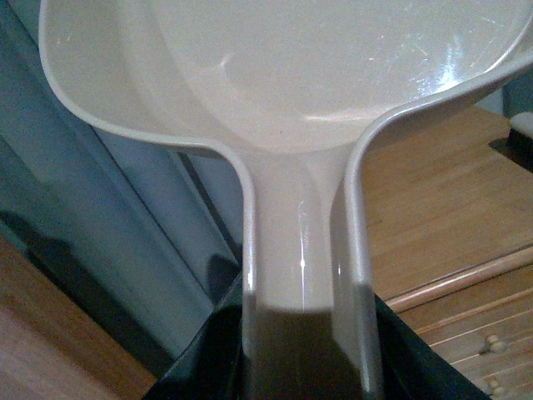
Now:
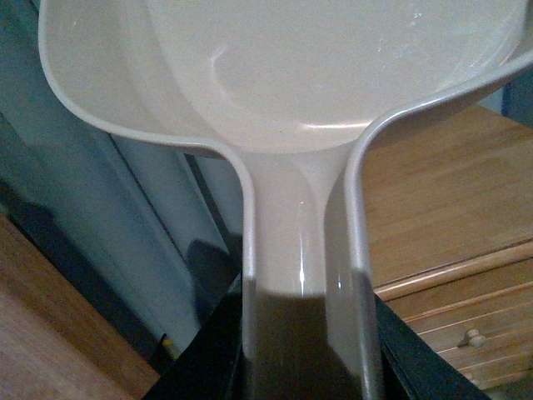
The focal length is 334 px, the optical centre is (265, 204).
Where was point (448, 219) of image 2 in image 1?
[456, 225]
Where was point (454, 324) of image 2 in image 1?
[471, 331]
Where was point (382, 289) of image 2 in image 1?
[394, 301]
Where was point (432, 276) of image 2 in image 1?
[444, 284]
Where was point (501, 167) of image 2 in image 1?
[506, 168]
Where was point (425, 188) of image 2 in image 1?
[431, 195]
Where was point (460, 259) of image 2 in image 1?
[470, 265]
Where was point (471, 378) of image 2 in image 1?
[497, 385]
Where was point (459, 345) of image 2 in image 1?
[480, 352]
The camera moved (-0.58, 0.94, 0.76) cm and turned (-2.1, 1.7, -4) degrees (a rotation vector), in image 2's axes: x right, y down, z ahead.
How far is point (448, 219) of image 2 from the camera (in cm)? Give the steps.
Match in image 1: (456, 225)
Lens distortion: small
With the camera's turn undone = (456, 225) rotated by (2.1, -1.7, 4) degrees = (441, 225)
Disparity in x = 441 - 448 = -7 px, too small to triangulate
Estimated depth ≈ 47.2 cm
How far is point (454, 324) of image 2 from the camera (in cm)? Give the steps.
Match in image 1: (471, 331)
Lens distortion: small
With the camera's turn undone = (471, 331) rotated by (2.1, -1.7, 4) degrees = (446, 328)
Disparity in x = 446 - 454 = -8 px, too small to triangulate
Estimated depth ≈ 49.0 cm
